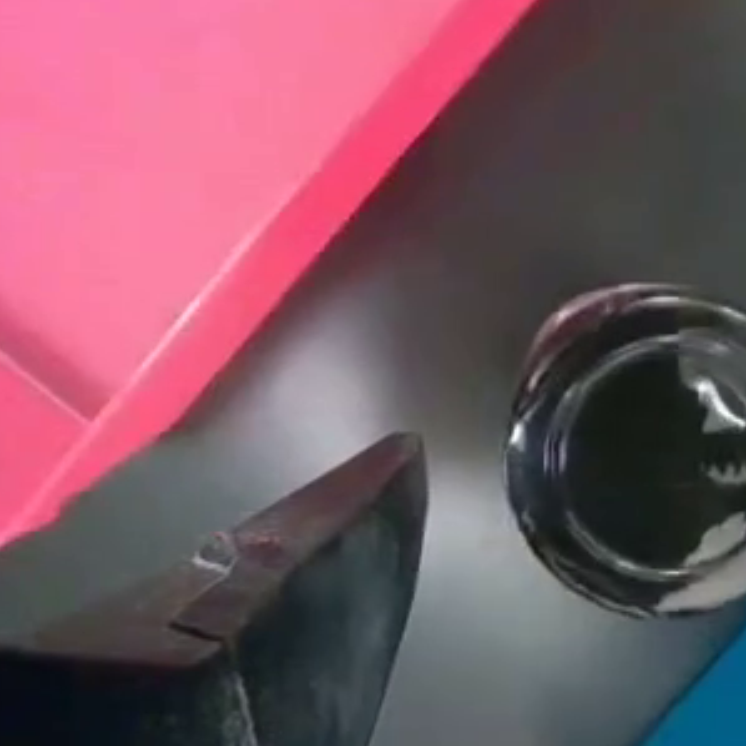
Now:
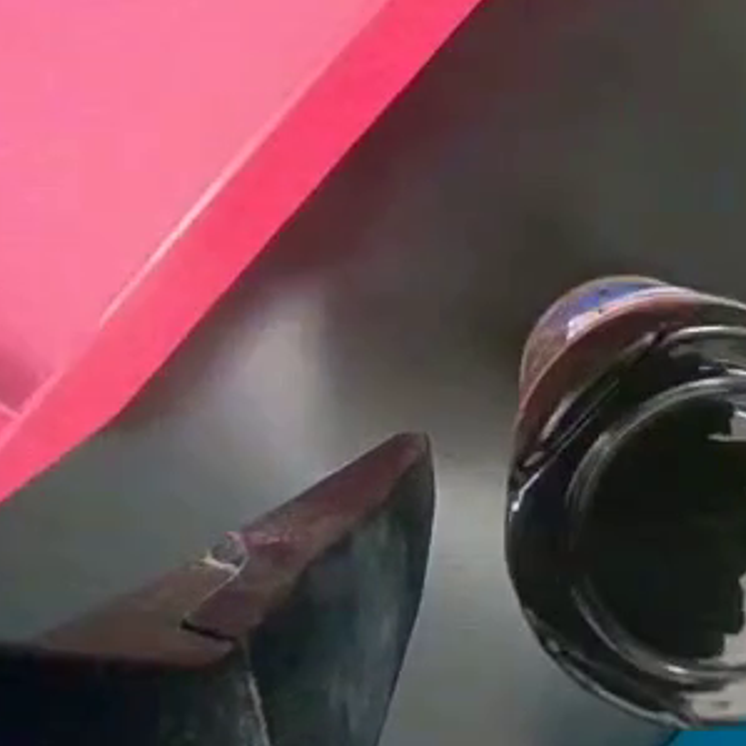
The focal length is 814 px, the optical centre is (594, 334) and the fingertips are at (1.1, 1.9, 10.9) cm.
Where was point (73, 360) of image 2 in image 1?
[137, 376]
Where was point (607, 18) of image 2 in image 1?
[607, 63]
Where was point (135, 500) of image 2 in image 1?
[196, 493]
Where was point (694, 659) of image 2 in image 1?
[661, 567]
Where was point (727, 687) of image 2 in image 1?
[686, 587]
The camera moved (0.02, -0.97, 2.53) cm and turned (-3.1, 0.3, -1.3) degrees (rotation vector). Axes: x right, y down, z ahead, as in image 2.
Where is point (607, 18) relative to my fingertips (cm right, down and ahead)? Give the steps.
In image 1: (607, 63)
Lens distortion: small
With the camera's turn undone = (607, 63) rotated by (3.1, -0.3, 1.3) degrees = (610, 13)
Disparity in y = 13 - 18 = -5 px, too small to triangulate
Depth ≈ 18.0 cm
Right of the camera = (x - centre x) × depth / focal length = (607 - 594) × 18.0 / 814 = 0.3 cm
Down from the camera = (y - centre y) × depth / focal length = (18 - 334) × 18.0 / 814 = -7.0 cm
Offset = (right, down, depth) - fingertips = (0.3, -7.0, 18.0) - (1.1, 1.9, 10.9) = (-0.8, -8.9, 7.1) cm
Between the fingers? no
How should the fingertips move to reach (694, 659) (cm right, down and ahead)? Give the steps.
In image 1: (661, 567)
Lens distortion: small
With the camera's turn undone = (661, 567) rotated by (3.1, -0.3, 1.3) degrees = (651, 521)
Disparity in y = 521 - 659 = -138 px
Pixels from centre = 521 - 334 = 187 px
Depth = (focal length × move down - pixels from centre × move ahead) / disparity = (814 × (-0.97) - 187 × 2.53) / (-138) = (-789.58 - 473.11) / (-138) = -1262.69 / (-138) = 9.1 cm
Right of the camera = (x - centre x) × depth / focal length = (694 - 594) × 9.1 / 814 = 1.1 cm
Down from the camera = (y - centre y) × depth / focal length = (659 - 334) × 9.1 / 814 = 3.6 cm
Offset = (right, down, depth) - fingertips = (1.1, 3.6, 9.1) - (1.1, 1.9, 10.9) = (0.0, 1.7, -1.8) cm
Between the fingers? maybe
